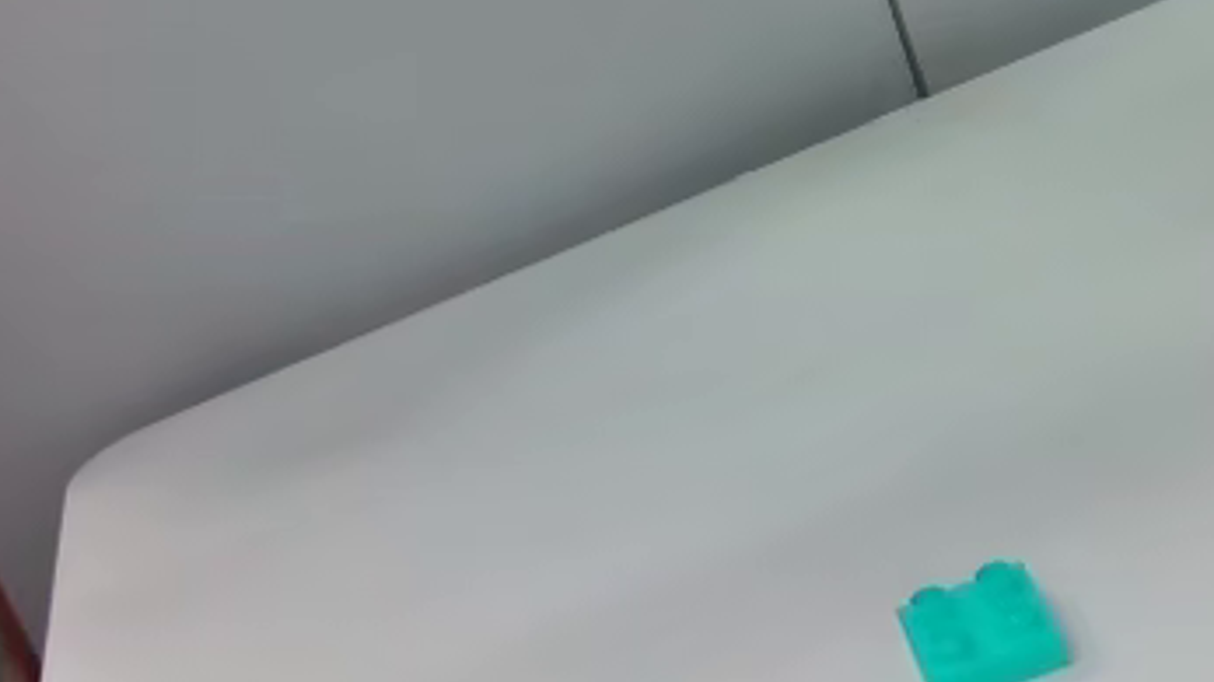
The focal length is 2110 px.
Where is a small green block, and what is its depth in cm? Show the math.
Position in the image: (988, 634)
Endpoints: (919, 658), (1049, 606)
Apparent size = √((1049 - 919)² + (658 - 606)²) = 140 px
True size ≈ 3.1 cm
Depth = focal length · true size / apparent size = 2110 · 3.1 / 140 = 46.7 cm
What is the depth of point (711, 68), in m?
0.85
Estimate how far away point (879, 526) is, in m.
0.55
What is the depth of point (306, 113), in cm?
81.9
